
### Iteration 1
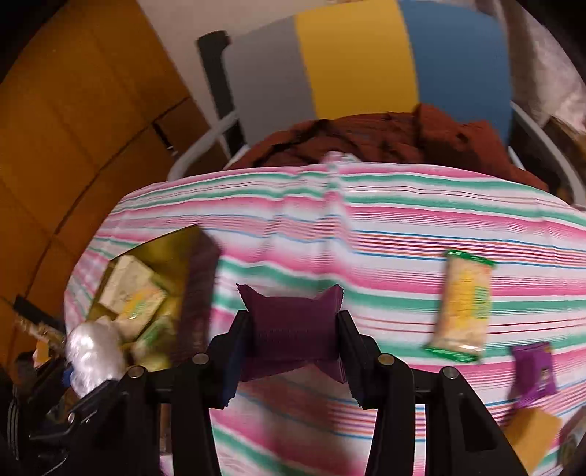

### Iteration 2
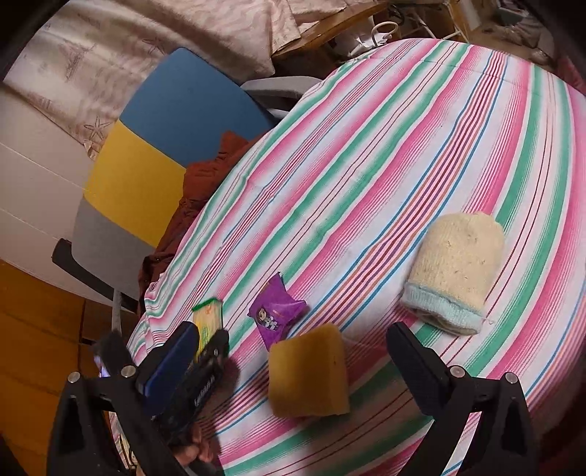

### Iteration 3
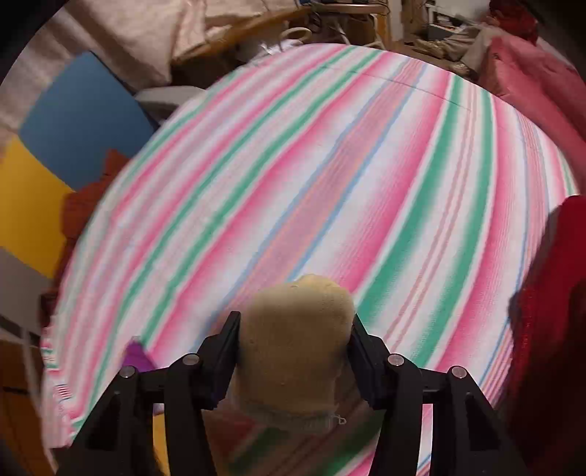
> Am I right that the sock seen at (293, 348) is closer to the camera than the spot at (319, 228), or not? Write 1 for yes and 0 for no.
1
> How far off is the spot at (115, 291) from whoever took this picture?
19.8 cm
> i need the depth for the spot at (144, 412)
5.0 cm
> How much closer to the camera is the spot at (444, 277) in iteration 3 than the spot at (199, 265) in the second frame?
21.2 cm
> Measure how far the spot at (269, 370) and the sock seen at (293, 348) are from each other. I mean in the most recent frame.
1.5 cm
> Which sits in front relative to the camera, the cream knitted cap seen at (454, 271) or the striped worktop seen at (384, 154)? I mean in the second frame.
the cream knitted cap
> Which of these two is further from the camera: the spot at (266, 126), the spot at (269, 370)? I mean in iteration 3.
the spot at (266, 126)
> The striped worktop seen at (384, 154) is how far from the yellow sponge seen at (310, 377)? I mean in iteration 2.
21.3 cm
